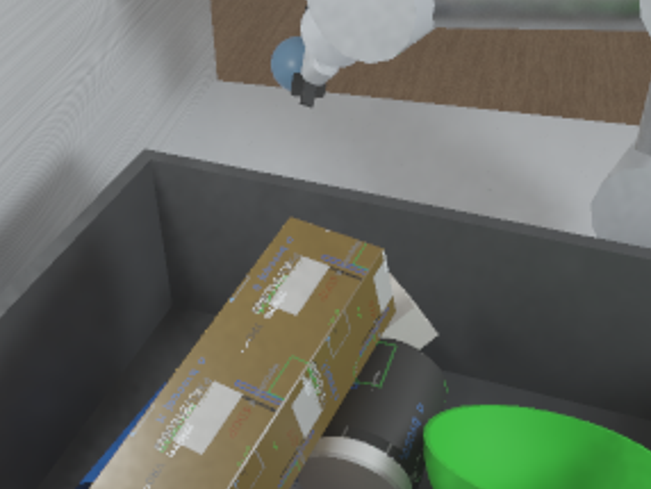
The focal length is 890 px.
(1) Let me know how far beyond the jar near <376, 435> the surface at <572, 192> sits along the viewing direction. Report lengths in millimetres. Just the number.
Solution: 464
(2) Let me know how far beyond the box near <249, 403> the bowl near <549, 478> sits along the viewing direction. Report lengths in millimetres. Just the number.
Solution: 111
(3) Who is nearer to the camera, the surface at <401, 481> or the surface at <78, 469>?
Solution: surface at <401, 481>
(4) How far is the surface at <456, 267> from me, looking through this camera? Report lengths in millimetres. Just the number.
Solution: 721
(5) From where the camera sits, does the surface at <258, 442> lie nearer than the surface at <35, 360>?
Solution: yes
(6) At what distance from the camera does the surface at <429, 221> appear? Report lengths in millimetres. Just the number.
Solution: 703
